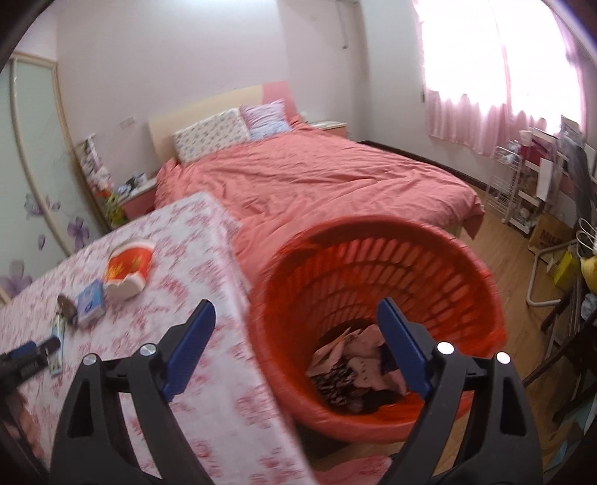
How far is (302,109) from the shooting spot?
2.323 metres

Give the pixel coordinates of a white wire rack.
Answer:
[511, 187]

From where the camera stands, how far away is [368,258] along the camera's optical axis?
342 mm

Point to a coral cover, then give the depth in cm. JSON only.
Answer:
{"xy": [317, 179], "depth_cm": 106.4}

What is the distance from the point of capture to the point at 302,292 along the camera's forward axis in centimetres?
32.1

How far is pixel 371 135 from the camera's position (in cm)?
279.6

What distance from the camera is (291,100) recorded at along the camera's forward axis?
6.953 ft

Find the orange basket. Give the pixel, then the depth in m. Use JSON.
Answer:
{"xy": [373, 228], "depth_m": 0.313}

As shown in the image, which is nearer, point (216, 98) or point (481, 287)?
point (481, 287)

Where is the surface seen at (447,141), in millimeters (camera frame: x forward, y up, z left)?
(1857, 1079, -1587)

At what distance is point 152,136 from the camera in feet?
5.488

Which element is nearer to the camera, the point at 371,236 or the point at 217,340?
the point at 217,340

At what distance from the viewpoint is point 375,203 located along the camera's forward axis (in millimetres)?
791

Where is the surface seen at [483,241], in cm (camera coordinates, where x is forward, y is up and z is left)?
(119.8, 1.4, -128.3)

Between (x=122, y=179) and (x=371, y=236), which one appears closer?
(x=371, y=236)

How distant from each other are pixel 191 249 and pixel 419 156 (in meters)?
2.743

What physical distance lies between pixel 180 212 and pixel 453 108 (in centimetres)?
243.6

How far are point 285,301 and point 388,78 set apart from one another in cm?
295.7

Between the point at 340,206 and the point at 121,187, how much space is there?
2.012m

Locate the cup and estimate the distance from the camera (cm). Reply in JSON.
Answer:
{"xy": [129, 269], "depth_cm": 24.2}

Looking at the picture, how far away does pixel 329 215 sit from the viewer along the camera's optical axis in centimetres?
76.1
